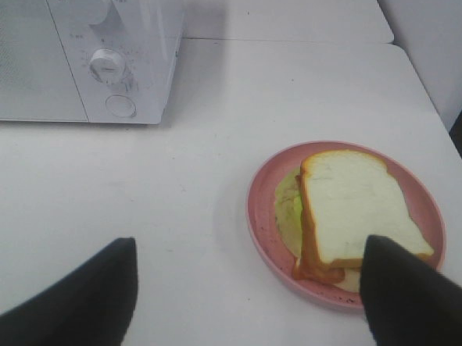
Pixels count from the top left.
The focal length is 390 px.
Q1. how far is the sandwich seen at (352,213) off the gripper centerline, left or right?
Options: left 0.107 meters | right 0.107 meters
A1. right 0.107 meters

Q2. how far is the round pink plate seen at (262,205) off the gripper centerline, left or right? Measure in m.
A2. Right 0.020 meters

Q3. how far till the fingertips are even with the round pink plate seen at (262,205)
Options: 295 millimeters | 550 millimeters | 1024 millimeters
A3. 295 millimeters

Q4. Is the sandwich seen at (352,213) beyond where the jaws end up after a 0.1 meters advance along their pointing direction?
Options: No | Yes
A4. Yes

